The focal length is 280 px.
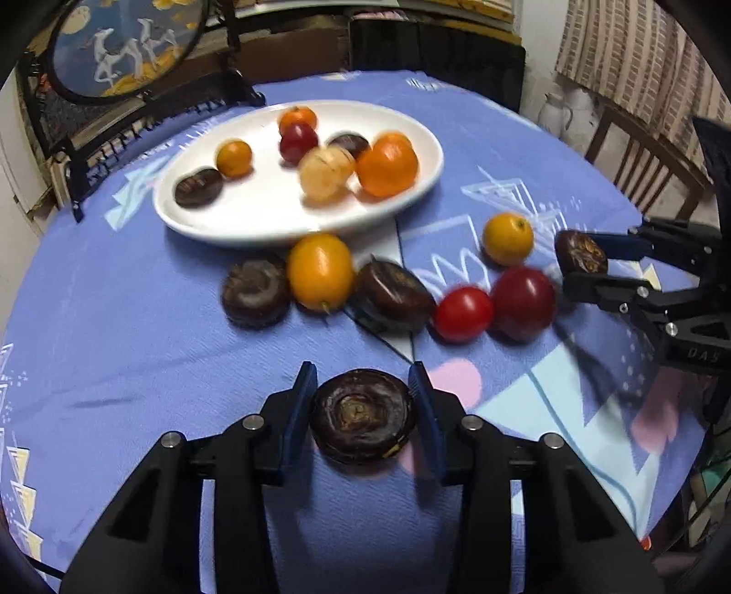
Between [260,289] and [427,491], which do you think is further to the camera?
[260,289]

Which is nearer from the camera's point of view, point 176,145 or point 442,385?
point 442,385

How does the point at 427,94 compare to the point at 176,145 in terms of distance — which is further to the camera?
the point at 427,94

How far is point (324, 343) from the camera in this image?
0.14 m

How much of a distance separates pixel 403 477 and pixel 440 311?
79mm

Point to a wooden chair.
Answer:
[640, 155]

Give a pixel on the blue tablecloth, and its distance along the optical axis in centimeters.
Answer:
(136, 347), 13.7 centimeters

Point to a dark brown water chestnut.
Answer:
[360, 418]

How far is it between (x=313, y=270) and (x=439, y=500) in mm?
122

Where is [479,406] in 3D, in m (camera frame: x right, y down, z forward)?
(0.058, 0.051, 0.121)

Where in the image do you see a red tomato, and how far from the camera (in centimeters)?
(462, 313), 12.6 centimeters

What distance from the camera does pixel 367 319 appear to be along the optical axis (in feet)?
0.47

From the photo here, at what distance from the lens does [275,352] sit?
0.456 feet

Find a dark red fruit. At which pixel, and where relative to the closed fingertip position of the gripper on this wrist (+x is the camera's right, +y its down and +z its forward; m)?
[523, 297], offset (0.079, -0.036, -0.010)

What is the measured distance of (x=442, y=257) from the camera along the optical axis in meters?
0.18

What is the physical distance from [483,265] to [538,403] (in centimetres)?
9.5

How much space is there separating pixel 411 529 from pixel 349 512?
0.03 m

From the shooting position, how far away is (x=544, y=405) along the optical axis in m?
0.12

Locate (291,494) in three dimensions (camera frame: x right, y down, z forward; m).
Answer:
(-0.030, 0.084, 0.098)

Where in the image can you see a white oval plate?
(273, 228)

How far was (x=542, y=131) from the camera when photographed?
32.7 cm

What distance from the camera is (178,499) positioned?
0.148 feet

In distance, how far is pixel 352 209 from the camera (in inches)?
7.63
